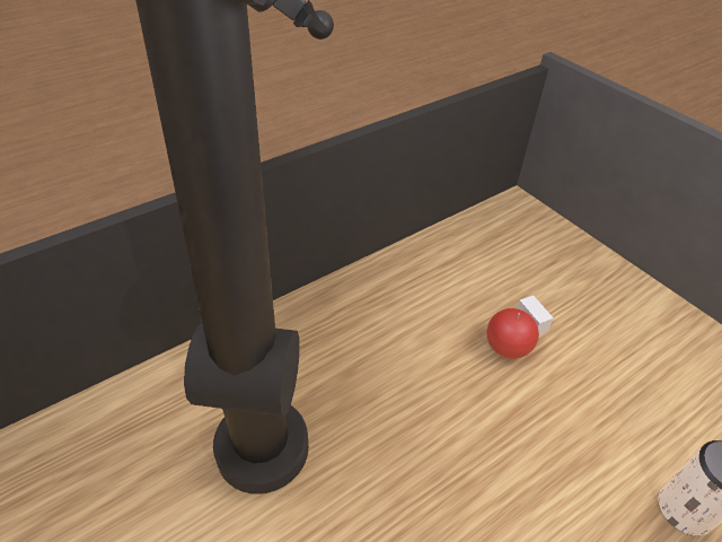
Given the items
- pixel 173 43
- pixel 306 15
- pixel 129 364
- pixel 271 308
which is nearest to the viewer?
pixel 173 43

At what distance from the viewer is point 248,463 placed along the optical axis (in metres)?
0.69

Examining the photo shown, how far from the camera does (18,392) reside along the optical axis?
730mm

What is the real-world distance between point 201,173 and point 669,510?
0.67m

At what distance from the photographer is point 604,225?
1.03 meters

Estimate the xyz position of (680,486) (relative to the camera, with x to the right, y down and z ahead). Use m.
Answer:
(0.377, 0.253, 0.649)

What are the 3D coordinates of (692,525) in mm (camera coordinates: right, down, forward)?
(393, 302, 655)

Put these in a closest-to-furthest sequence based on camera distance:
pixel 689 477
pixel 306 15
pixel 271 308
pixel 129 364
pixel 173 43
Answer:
pixel 173 43, pixel 271 308, pixel 689 477, pixel 306 15, pixel 129 364

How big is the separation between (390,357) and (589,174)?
1.676ft

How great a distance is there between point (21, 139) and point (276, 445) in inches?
90.69

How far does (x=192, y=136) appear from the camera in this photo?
0.39 metres

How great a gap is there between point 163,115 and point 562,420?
66.0 cm

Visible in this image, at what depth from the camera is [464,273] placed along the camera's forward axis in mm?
983

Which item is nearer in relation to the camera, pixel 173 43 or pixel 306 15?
pixel 173 43

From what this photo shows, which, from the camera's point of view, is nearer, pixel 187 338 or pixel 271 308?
pixel 271 308

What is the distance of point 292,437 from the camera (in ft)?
2.34

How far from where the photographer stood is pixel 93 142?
2365 mm

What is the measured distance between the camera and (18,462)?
0.72m

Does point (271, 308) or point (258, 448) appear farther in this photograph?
point (258, 448)

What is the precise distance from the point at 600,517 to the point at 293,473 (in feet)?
1.27

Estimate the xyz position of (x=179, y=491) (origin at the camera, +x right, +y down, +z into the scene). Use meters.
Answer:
(-0.229, 0.279, 0.696)

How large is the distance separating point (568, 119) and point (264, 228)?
73.3 centimetres

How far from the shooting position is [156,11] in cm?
34.2
